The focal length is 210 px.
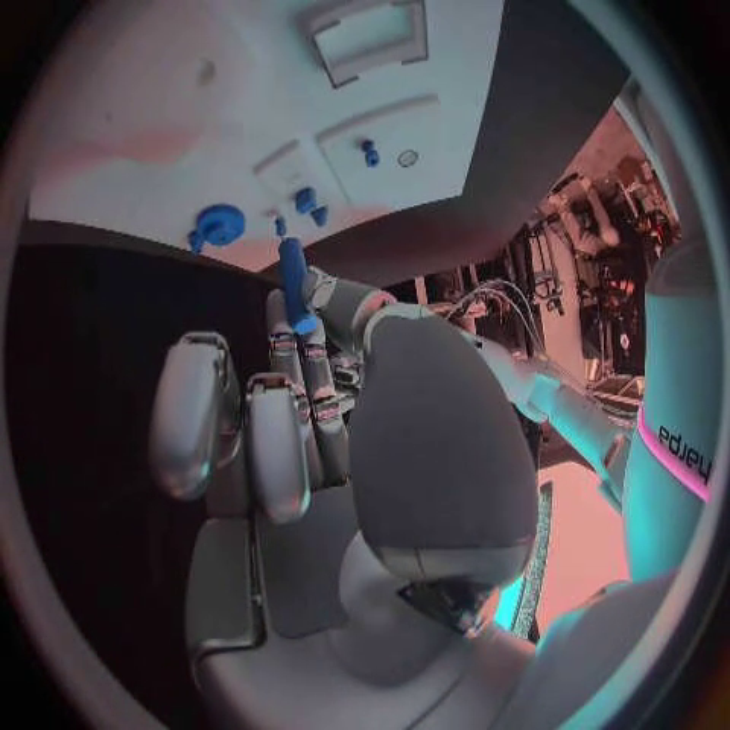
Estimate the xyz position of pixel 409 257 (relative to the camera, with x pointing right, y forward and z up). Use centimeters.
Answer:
(12.6, 48.0, 21.2)

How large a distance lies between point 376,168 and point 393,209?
0.095 m

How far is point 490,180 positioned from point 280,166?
282 mm

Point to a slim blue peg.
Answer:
[292,282]

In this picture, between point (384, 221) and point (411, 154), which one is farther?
point (384, 221)

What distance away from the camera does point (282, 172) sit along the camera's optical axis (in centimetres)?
16.6

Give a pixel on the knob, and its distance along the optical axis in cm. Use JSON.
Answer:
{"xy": [216, 224], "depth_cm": 18.7}

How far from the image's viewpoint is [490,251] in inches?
19.34

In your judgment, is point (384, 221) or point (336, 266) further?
point (336, 266)

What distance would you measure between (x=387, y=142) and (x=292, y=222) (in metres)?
0.156

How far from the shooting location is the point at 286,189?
19.0 cm

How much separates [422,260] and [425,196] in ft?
0.876

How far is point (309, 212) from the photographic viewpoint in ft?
0.788

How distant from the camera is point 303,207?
198 millimetres

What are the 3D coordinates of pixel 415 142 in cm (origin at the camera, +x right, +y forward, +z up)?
(5.7, 15.8, 18.1)

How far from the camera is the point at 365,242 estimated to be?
36.9 centimetres

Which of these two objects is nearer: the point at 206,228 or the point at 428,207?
the point at 206,228

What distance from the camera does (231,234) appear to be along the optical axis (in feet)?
0.685

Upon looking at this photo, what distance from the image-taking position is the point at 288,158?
15.3 centimetres
